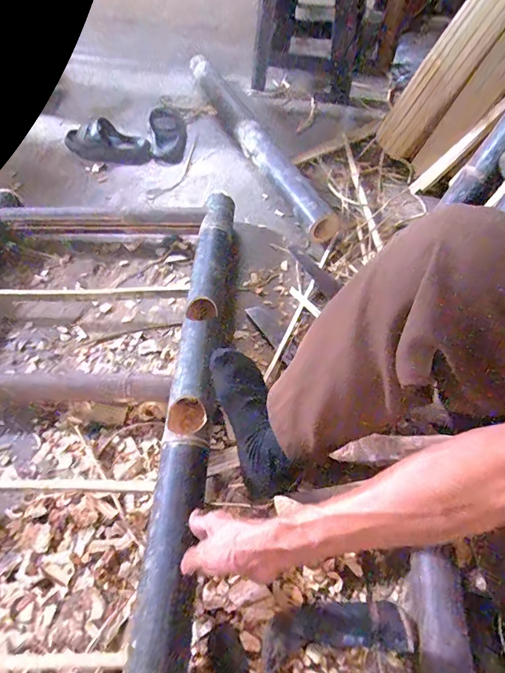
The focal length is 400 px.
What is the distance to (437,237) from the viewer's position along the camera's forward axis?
0.285m

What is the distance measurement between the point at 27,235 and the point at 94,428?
1.658 feet

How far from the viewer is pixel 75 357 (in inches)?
30.24

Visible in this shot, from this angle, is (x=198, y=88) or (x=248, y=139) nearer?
(x=248, y=139)

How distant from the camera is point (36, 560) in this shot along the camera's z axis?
0.562m

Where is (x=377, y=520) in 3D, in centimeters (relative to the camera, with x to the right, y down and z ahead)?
(10.8, 15.9, 34.6)

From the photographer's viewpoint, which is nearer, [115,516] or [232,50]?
[115,516]

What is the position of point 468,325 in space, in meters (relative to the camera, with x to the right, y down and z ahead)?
(0.163, -0.009, 0.303)

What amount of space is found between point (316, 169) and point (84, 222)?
620mm

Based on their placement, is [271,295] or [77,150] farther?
[77,150]

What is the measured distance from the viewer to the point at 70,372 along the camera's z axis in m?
0.737

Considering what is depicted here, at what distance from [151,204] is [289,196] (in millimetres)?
363

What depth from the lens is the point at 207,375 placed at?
616 mm

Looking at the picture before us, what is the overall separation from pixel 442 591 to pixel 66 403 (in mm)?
621

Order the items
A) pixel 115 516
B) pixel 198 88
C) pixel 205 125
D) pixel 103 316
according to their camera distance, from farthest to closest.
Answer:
pixel 198 88 > pixel 205 125 > pixel 103 316 > pixel 115 516

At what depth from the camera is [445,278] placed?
0.294m

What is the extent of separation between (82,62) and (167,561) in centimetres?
183.4

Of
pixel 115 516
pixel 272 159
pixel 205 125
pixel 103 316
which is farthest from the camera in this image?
pixel 205 125

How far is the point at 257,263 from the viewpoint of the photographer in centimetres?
90.0

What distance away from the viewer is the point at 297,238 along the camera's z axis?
941 mm

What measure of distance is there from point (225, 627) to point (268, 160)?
0.995 metres

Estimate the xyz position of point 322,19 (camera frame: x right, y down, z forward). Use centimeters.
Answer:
(23.6, -107.2, 135.5)

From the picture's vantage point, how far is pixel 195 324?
71.0 centimetres
